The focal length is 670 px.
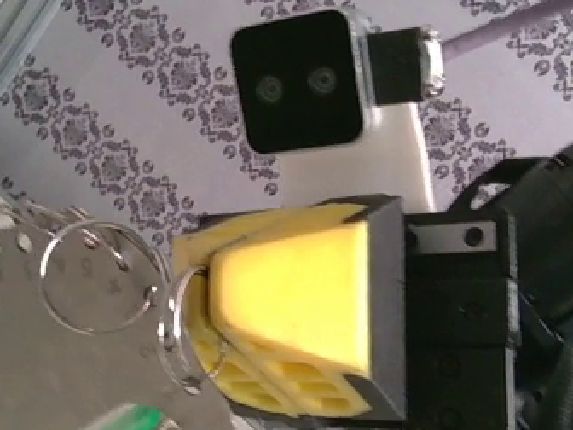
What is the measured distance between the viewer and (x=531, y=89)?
652 mm

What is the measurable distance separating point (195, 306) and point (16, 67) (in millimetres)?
706

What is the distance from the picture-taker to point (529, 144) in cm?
66.1

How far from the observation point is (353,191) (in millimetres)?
221

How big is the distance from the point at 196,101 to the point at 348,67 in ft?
1.755

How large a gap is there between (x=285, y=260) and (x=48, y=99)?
0.690 meters

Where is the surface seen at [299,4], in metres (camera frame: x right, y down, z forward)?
(0.013, -0.210, 0.684)

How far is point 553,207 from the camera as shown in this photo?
26.4cm

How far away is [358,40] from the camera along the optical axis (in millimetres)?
209

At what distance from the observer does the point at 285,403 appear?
0.164 metres

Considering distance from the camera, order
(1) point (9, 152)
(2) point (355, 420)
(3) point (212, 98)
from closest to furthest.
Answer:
(2) point (355, 420) → (3) point (212, 98) → (1) point (9, 152)

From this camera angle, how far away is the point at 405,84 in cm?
21.2

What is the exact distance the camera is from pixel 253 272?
13.7cm

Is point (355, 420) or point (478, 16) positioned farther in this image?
point (478, 16)

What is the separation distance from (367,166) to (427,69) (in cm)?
3.5

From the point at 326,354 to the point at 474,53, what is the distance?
0.576 m

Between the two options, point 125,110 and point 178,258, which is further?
point 125,110

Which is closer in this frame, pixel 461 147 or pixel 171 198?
pixel 461 147

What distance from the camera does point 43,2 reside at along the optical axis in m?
0.722

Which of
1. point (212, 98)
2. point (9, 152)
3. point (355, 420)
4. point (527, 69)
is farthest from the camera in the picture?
point (9, 152)

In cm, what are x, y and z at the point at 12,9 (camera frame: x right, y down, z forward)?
(-29.2, -21.8, 72.3)

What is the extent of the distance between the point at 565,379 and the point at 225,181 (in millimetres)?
514

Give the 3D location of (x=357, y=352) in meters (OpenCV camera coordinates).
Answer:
(0.015, 0.029, 0.140)
